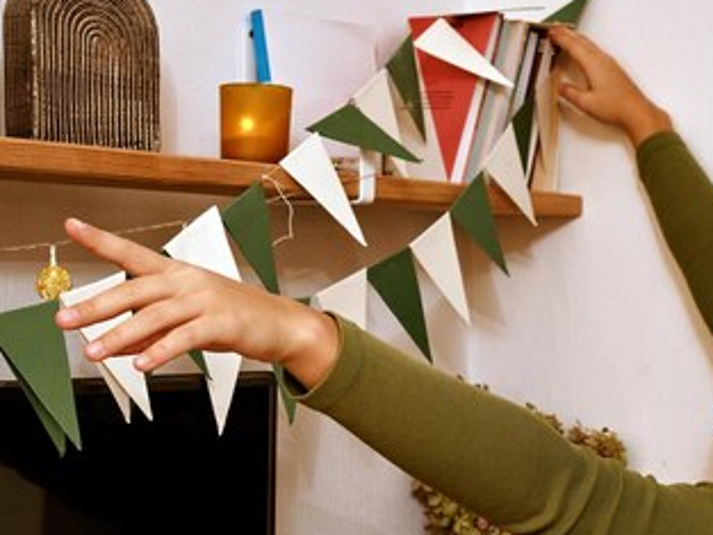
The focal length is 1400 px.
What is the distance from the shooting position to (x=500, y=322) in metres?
2.10

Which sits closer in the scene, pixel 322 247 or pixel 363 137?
pixel 363 137

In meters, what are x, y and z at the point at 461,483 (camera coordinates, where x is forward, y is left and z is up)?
(1.06, -0.08, -0.17)

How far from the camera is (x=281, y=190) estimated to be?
1.61 meters

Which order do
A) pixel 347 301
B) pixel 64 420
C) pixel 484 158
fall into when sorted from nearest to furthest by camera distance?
1. pixel 64 420
2. pixel 347 301
3. pixel 484 158

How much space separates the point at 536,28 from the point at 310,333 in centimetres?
105

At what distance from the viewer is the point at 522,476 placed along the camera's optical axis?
1.07 meters

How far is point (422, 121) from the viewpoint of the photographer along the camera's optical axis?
1.90m

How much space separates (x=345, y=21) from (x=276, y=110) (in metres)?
0.32

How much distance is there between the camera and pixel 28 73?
146 cm

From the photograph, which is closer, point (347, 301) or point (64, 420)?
point (64, 420)

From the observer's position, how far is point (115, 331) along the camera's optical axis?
36.3 inches

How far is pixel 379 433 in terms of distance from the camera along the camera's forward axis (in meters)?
1.04

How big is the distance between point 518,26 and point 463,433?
3.29ft

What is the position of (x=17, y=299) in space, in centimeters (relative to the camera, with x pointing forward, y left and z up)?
(160, 39, -4)

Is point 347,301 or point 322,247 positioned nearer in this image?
point 347,301

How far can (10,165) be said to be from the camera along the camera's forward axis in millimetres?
1388

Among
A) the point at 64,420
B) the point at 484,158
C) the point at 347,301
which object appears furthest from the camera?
the point at 484,158

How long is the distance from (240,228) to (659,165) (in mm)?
663

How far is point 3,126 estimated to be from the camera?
160 cm

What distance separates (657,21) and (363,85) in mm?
403

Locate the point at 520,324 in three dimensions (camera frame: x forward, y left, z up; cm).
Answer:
(208, -24, -8)

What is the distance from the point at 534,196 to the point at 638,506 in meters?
0.84
